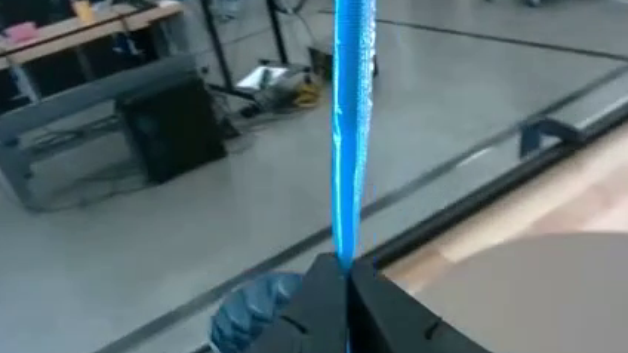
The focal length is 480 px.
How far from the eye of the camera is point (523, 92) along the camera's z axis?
8.865 ft

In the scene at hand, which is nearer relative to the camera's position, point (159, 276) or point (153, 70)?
point (159, 276)

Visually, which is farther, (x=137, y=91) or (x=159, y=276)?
(x=137, y=91)

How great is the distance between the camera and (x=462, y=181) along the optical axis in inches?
82.83

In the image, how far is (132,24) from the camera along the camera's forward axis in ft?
8.398

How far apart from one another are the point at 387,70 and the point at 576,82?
121.7cm

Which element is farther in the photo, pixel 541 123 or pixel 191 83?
pixel 191 83

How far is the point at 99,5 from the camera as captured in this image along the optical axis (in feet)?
9.364

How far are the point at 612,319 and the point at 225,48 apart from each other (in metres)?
4.325

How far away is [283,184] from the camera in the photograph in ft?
7.839

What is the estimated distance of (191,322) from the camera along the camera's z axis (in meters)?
1.690

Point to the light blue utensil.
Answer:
(351, 88)

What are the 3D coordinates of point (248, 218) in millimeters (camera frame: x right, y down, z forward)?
(-303, 194, 2187)

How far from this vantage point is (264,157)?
267.1 centimetres

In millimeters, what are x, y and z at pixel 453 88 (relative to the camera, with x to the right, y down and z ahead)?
(849, -534, 2952)

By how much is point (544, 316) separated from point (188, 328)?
146.3 cm

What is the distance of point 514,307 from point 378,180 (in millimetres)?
1814

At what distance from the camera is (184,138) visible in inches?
104.33
